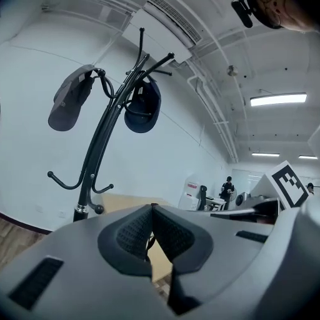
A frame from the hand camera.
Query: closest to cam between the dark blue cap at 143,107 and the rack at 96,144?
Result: It's the rack.
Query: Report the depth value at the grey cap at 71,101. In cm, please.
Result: I'd estimate 25.9 centimetres.
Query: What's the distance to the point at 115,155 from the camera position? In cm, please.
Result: Approximately 109.1 centimetres.
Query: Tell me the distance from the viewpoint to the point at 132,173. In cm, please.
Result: Depth: 125.6 centimetres.
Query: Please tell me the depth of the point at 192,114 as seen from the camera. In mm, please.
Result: Estimated at 2149 millimetres.
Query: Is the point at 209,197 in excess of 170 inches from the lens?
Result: No
